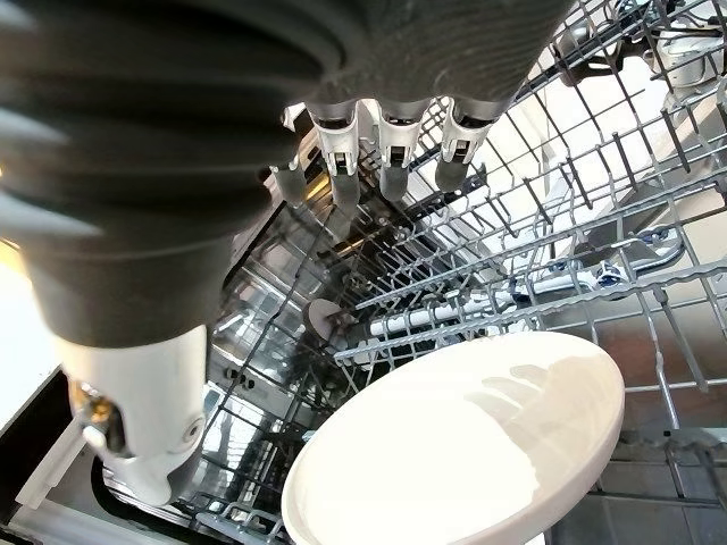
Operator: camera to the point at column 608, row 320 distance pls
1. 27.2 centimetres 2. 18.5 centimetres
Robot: 1
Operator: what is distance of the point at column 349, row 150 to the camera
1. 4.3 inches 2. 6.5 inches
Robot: 2
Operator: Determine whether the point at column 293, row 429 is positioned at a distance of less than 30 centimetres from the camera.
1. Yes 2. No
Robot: 2
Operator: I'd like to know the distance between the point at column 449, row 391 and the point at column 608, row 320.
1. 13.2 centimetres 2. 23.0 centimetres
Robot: 1
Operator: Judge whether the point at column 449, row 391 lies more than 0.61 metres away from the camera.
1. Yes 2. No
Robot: 2
